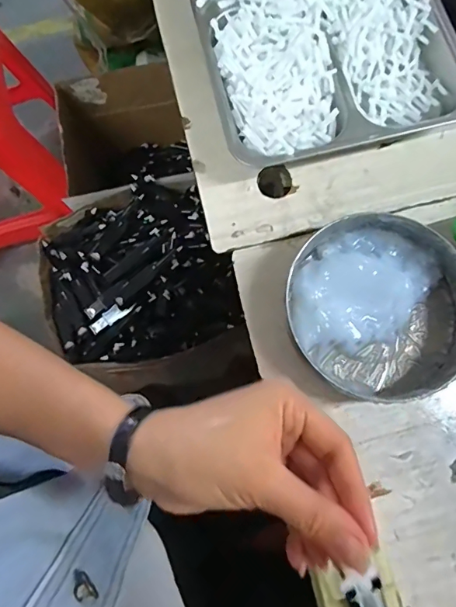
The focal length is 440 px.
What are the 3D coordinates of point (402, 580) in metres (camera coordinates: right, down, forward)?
(0.123, 0.194, 0.329)

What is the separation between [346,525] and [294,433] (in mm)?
50

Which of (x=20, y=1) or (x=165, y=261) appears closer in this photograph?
(x=165, y=261)

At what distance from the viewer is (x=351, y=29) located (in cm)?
37.3

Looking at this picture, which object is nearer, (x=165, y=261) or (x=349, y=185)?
(x=349, y=185)

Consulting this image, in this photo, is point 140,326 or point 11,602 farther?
point 140,326

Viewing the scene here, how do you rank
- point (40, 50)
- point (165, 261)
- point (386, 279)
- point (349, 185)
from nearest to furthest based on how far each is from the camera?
point (386, 279), point (349, 185), point (165, 261), point (40, 50)

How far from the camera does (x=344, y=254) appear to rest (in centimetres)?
35.8

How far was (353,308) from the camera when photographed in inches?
13.76

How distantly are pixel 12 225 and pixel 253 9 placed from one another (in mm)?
786

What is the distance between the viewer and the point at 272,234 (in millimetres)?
381

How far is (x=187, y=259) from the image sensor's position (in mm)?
707

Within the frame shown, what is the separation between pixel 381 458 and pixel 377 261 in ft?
0.495

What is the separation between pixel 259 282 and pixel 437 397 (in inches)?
6.56

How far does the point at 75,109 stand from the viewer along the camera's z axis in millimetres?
843

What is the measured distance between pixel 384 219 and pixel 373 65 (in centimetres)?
16.6

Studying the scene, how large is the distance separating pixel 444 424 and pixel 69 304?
0.568 metres

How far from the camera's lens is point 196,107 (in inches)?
16.02

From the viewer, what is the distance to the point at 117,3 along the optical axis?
60.9 centimetres

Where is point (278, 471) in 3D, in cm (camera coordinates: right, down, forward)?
(2.5, 8.0, 22.1)

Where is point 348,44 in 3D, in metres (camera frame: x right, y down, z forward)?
(0.111, -0.238, 0.381)

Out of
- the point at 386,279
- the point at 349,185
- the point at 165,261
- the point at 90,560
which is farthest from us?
the point at 165,261

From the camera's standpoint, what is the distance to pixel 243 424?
0.232 m
